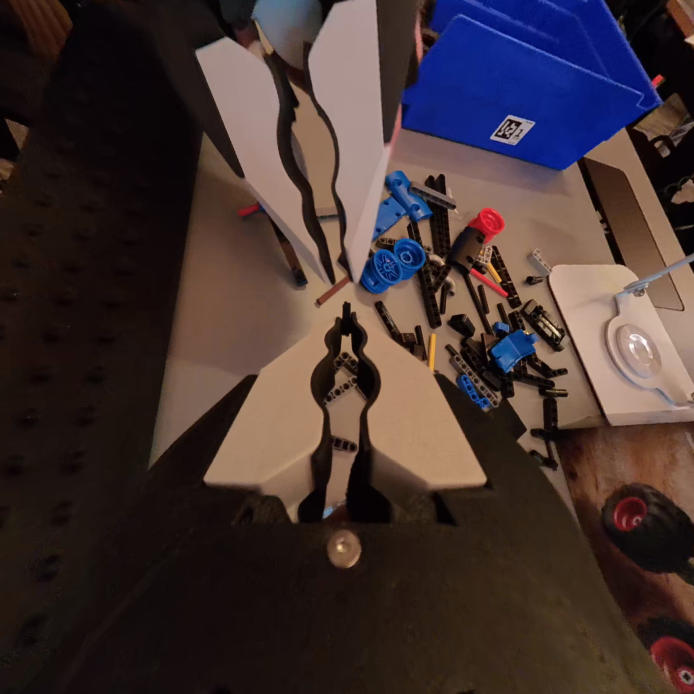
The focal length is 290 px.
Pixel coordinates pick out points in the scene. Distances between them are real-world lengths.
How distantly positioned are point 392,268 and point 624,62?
0.424 metres

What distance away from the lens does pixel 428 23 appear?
37.1 centimetres

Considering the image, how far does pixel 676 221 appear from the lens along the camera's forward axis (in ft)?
5.285

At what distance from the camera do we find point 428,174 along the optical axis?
1.070 feet

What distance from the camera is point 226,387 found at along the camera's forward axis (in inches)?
7.63

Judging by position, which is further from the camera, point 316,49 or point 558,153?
point 558,153

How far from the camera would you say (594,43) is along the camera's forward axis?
1.265 feet

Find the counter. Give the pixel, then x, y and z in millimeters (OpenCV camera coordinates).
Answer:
(232, 319), at (-82, -20, 209)

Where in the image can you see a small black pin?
(346, 315)

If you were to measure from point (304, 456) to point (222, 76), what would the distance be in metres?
0.135

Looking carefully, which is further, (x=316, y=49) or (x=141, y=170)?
(x=141, y=170)

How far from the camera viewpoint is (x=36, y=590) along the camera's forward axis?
12.6 centimetres

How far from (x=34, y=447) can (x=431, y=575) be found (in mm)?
190

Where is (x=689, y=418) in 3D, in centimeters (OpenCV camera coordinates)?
(22.6, 4.7, 19.2)

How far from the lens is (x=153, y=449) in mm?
172

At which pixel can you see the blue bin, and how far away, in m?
(507, 86), 0.296 m

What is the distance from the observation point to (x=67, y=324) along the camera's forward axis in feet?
0.527

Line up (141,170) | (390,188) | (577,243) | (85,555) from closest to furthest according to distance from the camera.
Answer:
(85,555) < (141,170) < (390,188) < (577,243)

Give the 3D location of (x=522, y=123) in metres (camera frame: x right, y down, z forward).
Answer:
(0.204, -0.260, 0.339)

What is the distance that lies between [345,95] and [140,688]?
0.506ft
